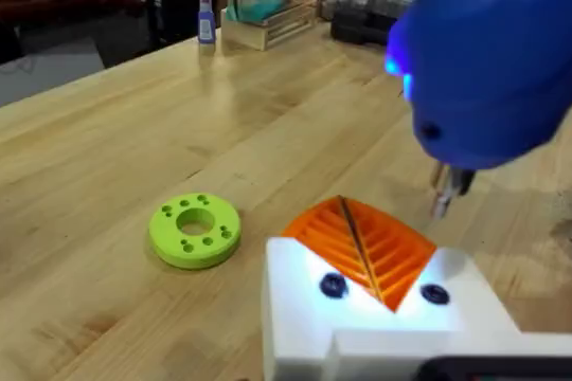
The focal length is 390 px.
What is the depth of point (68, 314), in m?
0.321
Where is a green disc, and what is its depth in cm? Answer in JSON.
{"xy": [195, 225], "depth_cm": 39.7}
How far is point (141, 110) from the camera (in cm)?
57.2
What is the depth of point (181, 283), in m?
0.348
